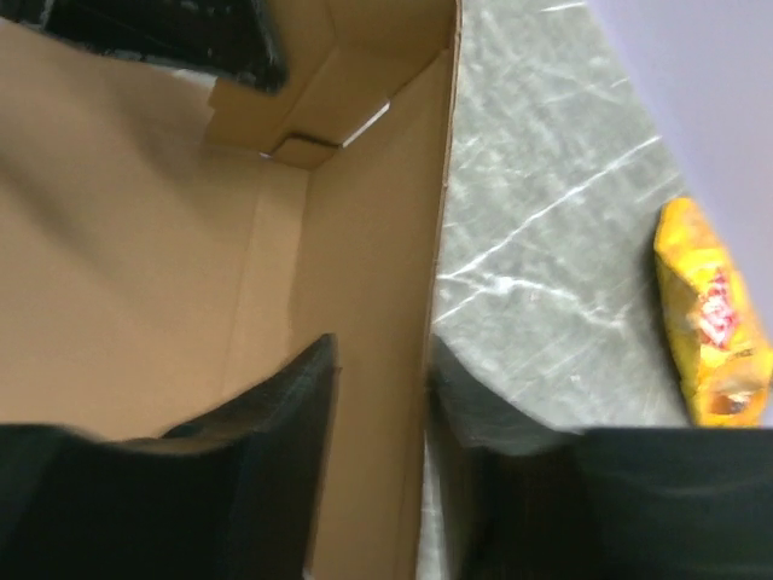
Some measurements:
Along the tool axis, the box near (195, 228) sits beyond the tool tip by 9 cm.
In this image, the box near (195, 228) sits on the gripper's left.
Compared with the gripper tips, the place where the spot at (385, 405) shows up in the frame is lower.
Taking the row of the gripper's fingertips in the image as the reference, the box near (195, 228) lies above it.
